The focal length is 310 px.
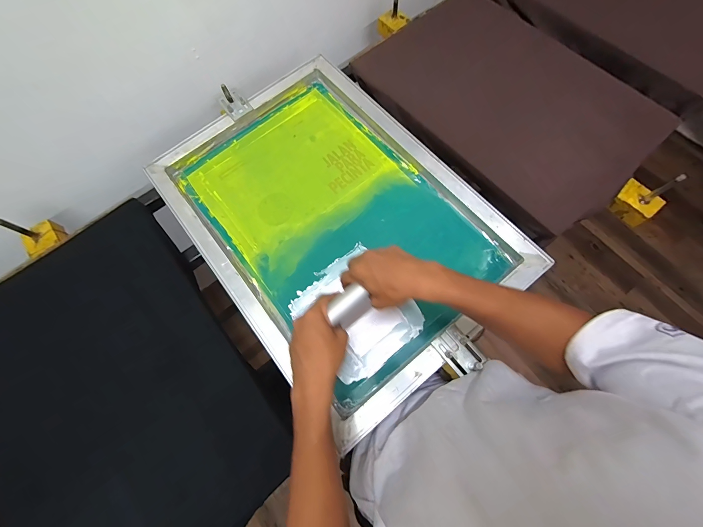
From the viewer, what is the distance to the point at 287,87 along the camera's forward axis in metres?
0.690

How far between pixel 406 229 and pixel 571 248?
4.176ft

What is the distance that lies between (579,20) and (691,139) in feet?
3.765

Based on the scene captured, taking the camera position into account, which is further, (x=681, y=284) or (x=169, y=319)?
(x=681, y=284)

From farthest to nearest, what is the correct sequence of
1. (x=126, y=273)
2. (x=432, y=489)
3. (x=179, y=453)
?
(x=126, y=273), (x=179, y=453), (x=432, y=489)

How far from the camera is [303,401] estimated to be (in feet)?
1.104

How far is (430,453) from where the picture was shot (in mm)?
324

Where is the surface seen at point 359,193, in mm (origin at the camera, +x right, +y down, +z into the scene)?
(16, -141, 614)

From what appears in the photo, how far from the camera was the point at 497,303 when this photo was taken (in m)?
0.354

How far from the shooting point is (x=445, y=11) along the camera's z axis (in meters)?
0.773

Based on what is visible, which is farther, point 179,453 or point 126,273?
point 126,273

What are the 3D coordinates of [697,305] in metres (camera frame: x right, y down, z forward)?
(1.574, 0.190, 1.395)

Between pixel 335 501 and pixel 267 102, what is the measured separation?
724mm

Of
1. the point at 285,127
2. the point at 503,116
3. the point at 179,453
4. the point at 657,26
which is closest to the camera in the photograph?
the point at 179,453

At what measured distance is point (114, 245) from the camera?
53.4 cm

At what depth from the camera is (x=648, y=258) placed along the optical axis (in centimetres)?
145.8

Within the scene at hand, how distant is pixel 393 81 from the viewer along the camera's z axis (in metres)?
0.856

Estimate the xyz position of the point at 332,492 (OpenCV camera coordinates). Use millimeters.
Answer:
(-21, 242, 325)

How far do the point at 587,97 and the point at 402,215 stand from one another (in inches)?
20.75

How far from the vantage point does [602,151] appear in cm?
69.7

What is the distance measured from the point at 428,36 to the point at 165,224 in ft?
2.620

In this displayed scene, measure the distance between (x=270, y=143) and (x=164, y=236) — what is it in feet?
0.962
